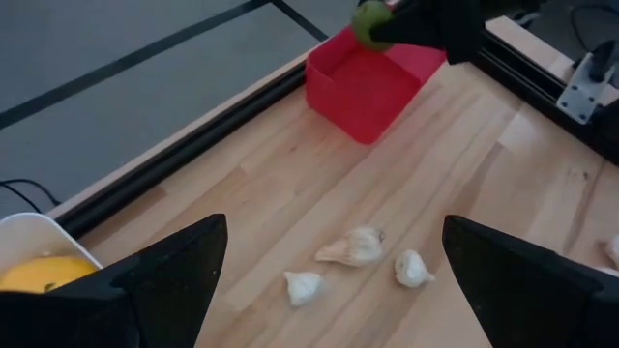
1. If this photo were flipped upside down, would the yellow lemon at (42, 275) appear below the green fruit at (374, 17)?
no
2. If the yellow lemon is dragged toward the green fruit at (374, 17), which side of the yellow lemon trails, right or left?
left
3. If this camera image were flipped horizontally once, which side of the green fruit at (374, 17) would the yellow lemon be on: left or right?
right
